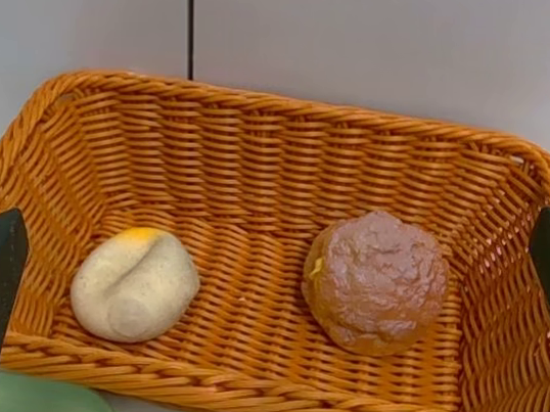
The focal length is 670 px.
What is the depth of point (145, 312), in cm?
33.3
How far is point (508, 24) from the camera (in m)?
0.342
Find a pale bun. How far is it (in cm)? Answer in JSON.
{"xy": [134, 284], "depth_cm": 33.7}
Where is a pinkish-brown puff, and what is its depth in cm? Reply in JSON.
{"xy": [376, 278], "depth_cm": 32.6}
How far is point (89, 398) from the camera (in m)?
0.349
